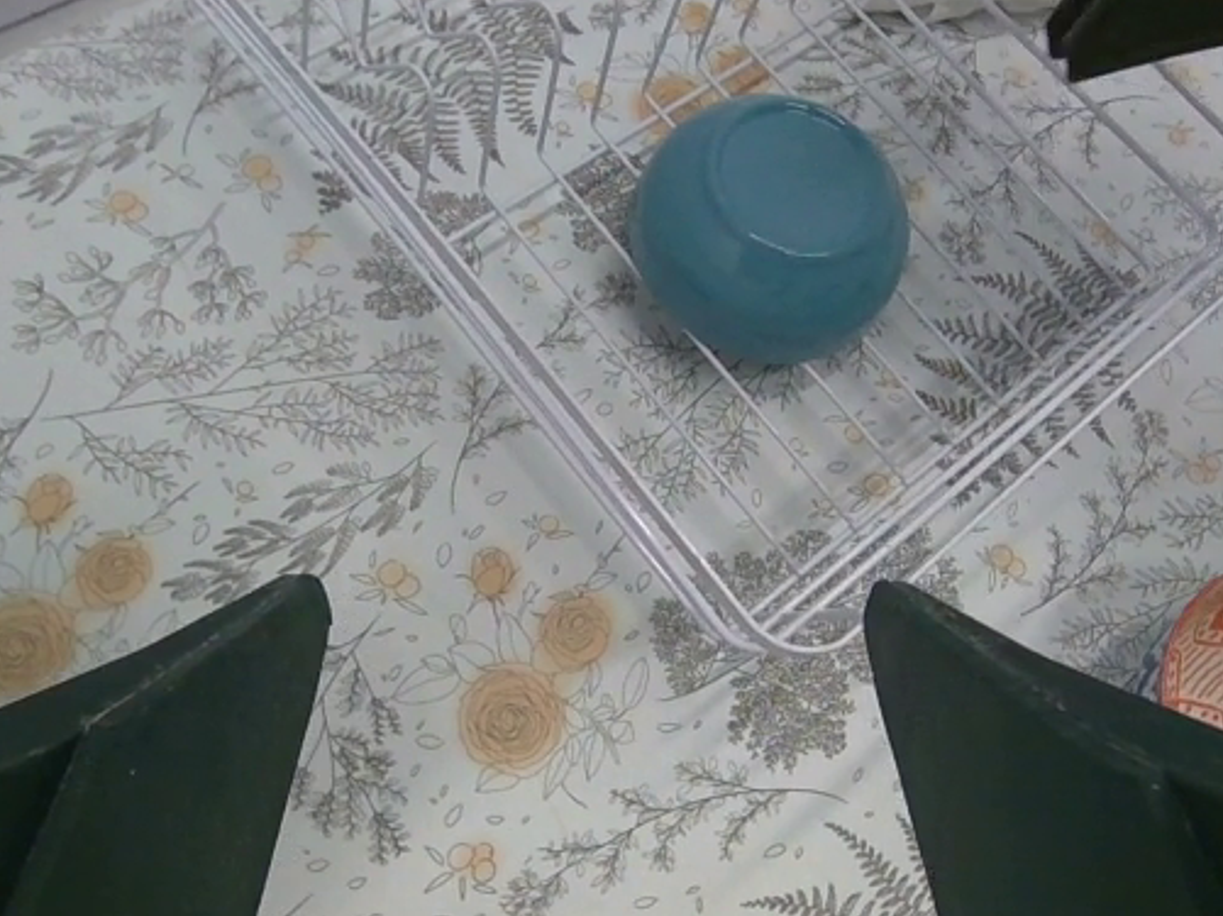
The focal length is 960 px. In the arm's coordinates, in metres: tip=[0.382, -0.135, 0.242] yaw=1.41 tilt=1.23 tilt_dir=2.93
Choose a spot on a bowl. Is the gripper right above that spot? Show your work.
Bowl: pixel (765, 221)
Going straight down, the gripper lands at: (527, 738)
Offset right in the picture ≈ 0.080 m
Offset up in the picture ≈ 0.182 m
Picture right, in the arm's axes = (cos(yaw), sin(yaw)) = (cos(1.41), sin(1.41)) = (0.160, 0.987)
Picture up, in the arm's axes = (-sin(yaw), cos(yaw)) = (-0.987, 0.160)
Move = offset right × picture right + offset up × picture up = 0.080 × (0.160, 0.987) + 0.182 × (-0.987, 0.160) = (-0.167, 0.108) m
Target = tip + move = (0.382, -0.135) + (-0.167, 0.108) = (0.215, -0.027) m
Distance to move = √((-0.167)² + 0.108²) = 0.199 m
Lined up (within 0.02 m)? 0.199 ≥ 0.02, so no
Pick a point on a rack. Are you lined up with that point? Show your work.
Rack: pixel (484, 54)
Going straight down, the gripper lands at: (527, 738)
Offset right in the picture ≈ -0.031 m
Offset up in the picture ≈ 0.313 m
Picture right, in the arm's axes = (cos(yaw), sin(yaw)) = (cos(1.41), sin(1.41)) = (0.160, 0.987)
Picture up, in the arm's axes = (-sin(yaw), cos(yaw)) = (-0.987, 0.160)
Move = offset right × picture right + offset up × picture up = -0.031 × (0.160, 0.987) + 0.313 × (-0.987, 0.160) = (-0.314, 0.019) m
Target = tip + move = (0.382, -0.135) + (-0.314, 0.019) = (0.068, -0.116) m
Distance to move = √((-0.314)² + 0.019²) = 0.315 m
Lined up (within 0.02 m)? 0.315 ≥ 0.02, so no
